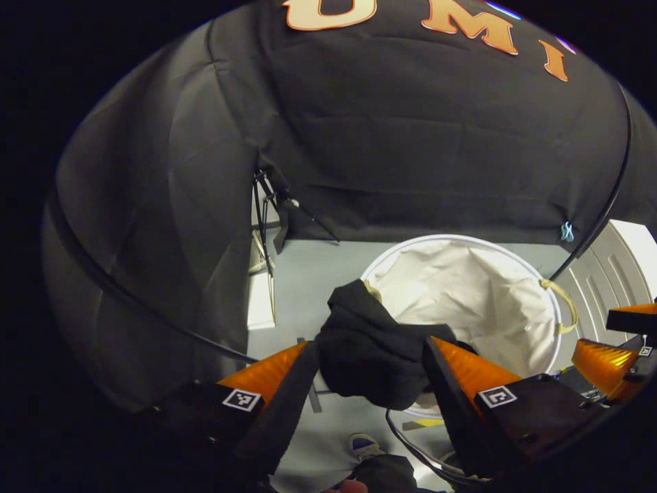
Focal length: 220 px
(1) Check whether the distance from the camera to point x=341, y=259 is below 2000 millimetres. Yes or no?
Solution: Yes
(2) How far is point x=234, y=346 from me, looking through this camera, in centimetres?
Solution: 76.1
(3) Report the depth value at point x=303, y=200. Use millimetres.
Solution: 908
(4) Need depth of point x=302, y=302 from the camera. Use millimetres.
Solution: 875
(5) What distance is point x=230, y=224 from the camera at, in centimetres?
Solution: 75.6
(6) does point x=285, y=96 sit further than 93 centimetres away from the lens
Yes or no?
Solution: No
